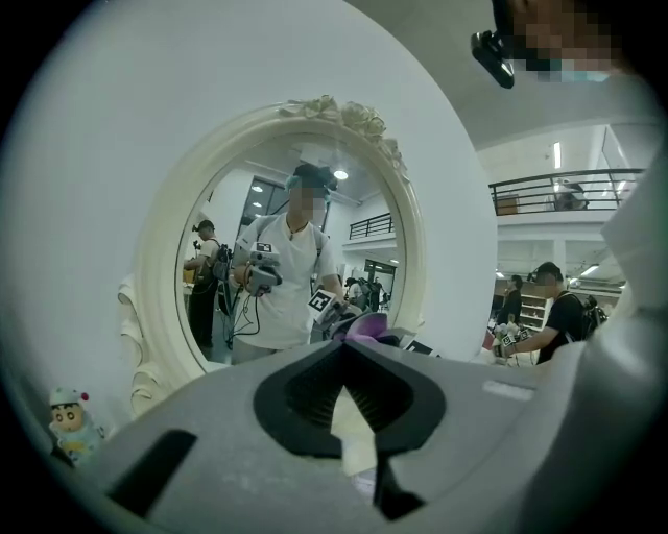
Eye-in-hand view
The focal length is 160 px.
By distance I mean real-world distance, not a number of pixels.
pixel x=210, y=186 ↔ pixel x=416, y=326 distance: 52.4 centimeters
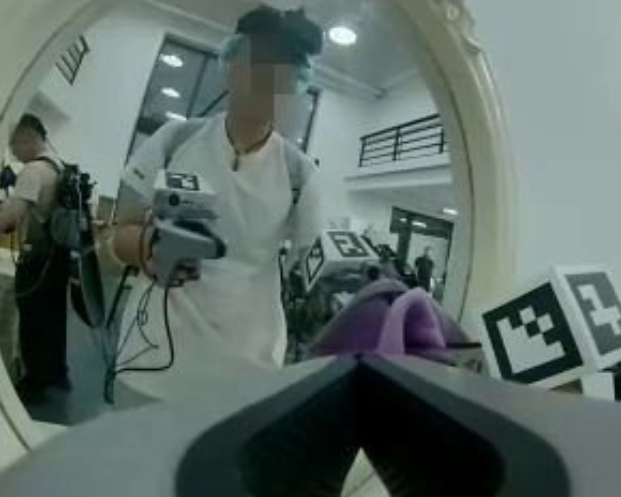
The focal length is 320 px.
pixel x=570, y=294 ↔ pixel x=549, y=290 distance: 1.2 centimeters
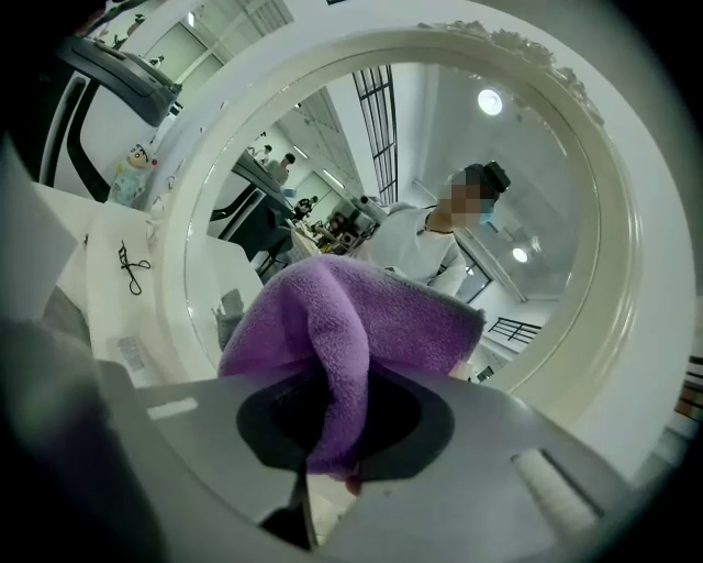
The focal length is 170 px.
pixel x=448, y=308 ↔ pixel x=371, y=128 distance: 404.4 centimeters
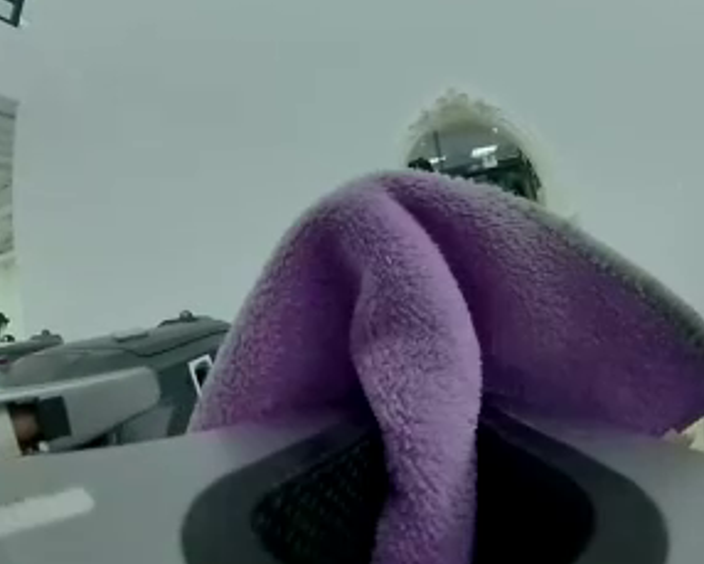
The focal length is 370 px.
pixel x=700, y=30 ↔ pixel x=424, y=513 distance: 167.2 centimeters
